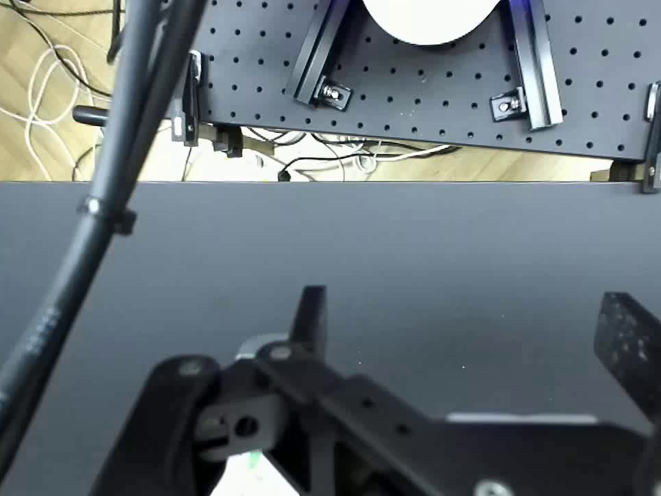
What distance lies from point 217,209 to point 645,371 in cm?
54.8

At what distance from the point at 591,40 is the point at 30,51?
1.736m

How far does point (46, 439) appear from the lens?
0.750m

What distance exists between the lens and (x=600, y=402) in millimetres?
535

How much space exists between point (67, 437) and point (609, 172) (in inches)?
30.91

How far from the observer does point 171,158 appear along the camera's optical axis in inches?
54.47

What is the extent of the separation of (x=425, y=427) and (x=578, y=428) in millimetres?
32

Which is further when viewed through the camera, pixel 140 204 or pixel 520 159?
pixel 520 159

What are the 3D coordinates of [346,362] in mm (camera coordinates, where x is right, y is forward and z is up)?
(20, 609, -138)

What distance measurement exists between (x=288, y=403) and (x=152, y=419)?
0.026 m

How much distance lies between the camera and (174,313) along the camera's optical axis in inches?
26.04

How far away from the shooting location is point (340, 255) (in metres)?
0.591

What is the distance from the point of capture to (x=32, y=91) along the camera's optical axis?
5.541 ft

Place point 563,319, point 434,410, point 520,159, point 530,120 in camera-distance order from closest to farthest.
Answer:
point 530,120 → point 563,319 → point 434,410 → point 520,159

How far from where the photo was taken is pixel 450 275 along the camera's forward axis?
0.560 metres

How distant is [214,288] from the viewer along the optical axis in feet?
2.102

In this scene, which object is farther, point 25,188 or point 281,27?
point 25,188

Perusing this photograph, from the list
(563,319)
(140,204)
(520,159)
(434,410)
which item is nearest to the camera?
(563,319)

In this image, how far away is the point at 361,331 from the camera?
0.598 meters

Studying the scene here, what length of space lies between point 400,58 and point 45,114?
1.527 meters

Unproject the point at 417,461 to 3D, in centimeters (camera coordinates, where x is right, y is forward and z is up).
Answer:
(1.3, 7.4, -3.2)

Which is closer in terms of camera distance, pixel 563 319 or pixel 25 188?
pixel 563 319

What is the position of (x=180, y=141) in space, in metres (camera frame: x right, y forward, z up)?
(-0.171, 0.599, 0.123)
